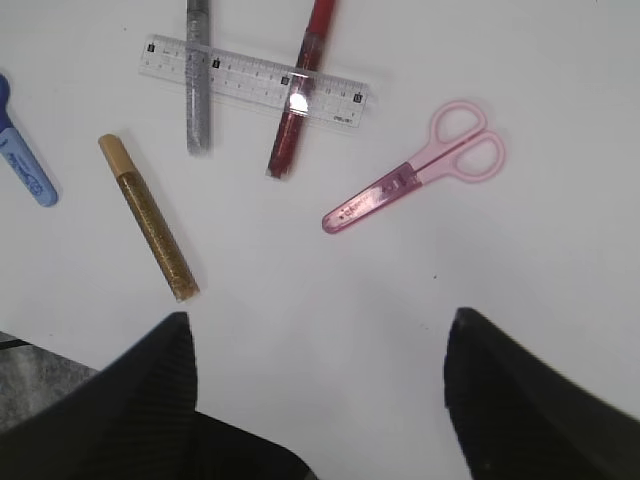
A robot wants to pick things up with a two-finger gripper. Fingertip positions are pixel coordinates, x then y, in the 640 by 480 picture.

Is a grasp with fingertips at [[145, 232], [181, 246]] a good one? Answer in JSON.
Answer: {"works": false, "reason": "too_narrow"}

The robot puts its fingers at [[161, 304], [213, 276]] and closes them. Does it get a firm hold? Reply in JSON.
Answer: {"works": false, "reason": "off_balance"}

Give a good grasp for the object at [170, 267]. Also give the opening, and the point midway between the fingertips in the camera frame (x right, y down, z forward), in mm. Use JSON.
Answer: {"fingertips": [[130, 227], [171, 202]], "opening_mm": 37, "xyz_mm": [-122, -5, 350]}

